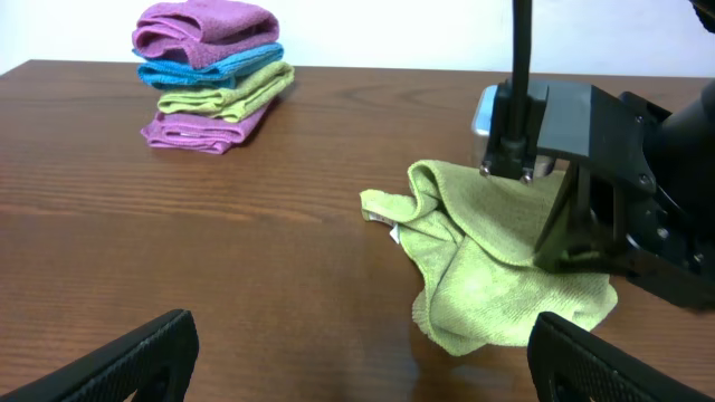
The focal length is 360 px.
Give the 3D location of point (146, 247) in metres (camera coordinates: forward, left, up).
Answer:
(0.303, 0.180, -0.038)

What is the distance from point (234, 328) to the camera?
25.0cm

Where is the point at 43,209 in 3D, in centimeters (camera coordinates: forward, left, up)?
(33.6, 29.7, -0.7)

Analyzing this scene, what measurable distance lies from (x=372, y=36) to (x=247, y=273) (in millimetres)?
450

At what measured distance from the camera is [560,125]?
16.4 cm

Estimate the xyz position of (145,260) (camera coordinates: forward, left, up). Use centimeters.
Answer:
(29.3, 17.5, -4.8)

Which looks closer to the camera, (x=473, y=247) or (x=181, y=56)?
(x=473, y=247)

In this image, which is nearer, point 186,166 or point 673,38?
point 186,166

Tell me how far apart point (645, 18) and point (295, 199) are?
59.6cm

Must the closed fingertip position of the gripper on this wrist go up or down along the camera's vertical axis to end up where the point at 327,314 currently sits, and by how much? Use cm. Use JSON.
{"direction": "down", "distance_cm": 4.7}

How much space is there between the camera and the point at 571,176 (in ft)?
0.603

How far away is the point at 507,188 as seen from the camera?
31.9 cm

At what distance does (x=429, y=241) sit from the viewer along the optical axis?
30.4 centimetres

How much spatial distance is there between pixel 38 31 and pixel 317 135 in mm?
539

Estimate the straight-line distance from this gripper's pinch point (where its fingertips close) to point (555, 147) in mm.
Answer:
121

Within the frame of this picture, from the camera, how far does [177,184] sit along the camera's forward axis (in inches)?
14.38

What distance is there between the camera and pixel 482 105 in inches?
7.02

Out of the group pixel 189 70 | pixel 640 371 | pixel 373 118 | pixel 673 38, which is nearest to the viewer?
pixel 640 371

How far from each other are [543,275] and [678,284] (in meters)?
0.106

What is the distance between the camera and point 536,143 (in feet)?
0.530

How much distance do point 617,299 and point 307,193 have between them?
0.270 m

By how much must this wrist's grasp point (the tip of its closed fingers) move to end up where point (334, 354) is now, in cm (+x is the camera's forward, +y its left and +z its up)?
(14.2, 1.6, -6.7)

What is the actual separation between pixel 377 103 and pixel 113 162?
1.069 feet

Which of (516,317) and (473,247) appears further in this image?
(473,247)

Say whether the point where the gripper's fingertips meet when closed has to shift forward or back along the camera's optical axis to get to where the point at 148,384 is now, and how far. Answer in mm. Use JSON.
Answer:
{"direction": "back", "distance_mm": 17}

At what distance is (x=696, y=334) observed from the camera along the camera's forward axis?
0.251 m

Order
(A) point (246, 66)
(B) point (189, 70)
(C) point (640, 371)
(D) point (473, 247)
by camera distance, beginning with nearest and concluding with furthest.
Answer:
(C) point (640, 371), (D) point (473, 247), (B) point (189, 70), (A) point (246, 66)
